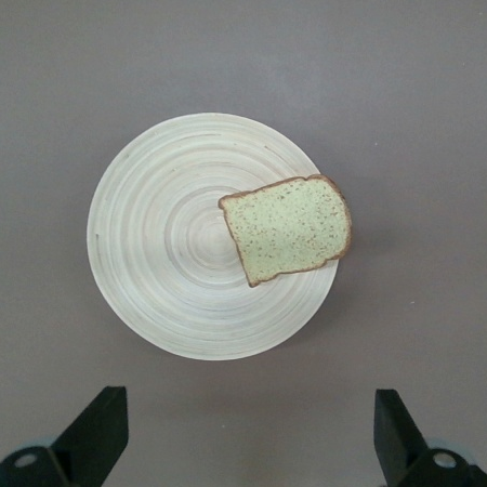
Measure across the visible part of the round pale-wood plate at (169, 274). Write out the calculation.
Real span ~ 29.7 cm
Edges: (184, 116), (233, 359)
Apparent span = sqrt((233 - 184)**2 + (359 - 116)**2) = 248 px
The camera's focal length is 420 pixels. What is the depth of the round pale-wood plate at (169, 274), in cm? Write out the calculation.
Depth = focal length * real span / apparent span = 420 * 29.7 / 248 = 50.3 cm
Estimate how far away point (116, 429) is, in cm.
14.2
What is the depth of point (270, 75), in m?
0.498
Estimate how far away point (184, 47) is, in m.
0.489
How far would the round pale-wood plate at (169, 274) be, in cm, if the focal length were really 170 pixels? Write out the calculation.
Depth = focal length * real span / apparent span = 170 * 29.7 / 248 = 20.4 cm
